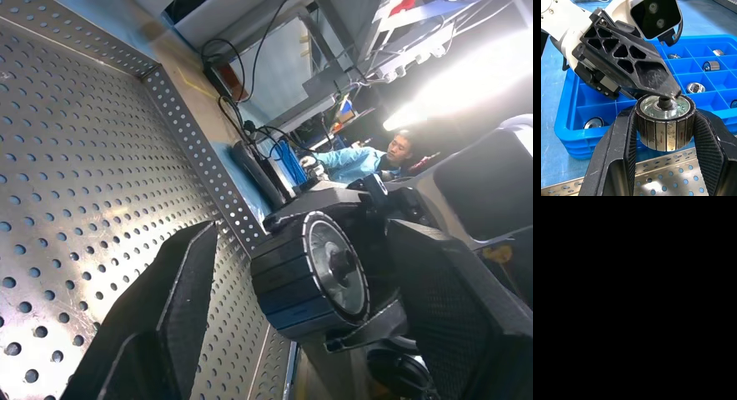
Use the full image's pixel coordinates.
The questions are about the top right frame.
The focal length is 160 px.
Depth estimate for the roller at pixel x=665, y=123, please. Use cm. 7.9 cm
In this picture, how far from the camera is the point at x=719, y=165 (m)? 0.059 m
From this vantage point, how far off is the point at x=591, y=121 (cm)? 21.5 cm
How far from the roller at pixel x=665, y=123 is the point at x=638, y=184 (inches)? 5.5 in
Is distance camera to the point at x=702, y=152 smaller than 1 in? no
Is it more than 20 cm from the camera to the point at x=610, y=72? no
